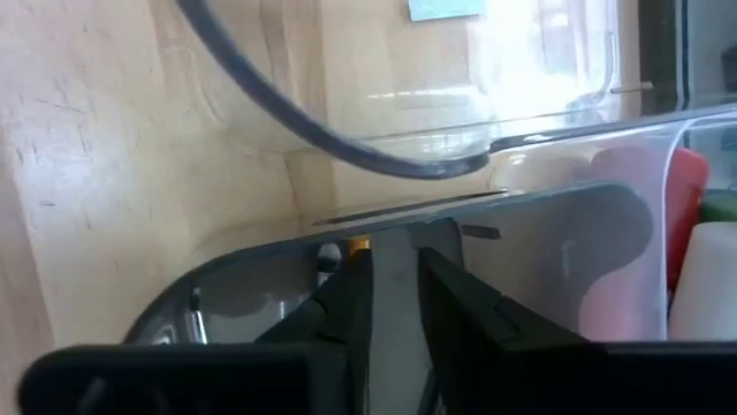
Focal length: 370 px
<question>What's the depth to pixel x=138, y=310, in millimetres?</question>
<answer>128</answer>
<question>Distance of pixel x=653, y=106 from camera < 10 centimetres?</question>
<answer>No</answer>
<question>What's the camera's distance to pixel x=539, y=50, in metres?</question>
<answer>0.200</answer>
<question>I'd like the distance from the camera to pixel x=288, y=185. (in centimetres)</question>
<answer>14.7</answer>
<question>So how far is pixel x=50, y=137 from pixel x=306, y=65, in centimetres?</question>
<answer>8.8</answer>
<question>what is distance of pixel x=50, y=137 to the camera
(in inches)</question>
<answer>4.5</answer>
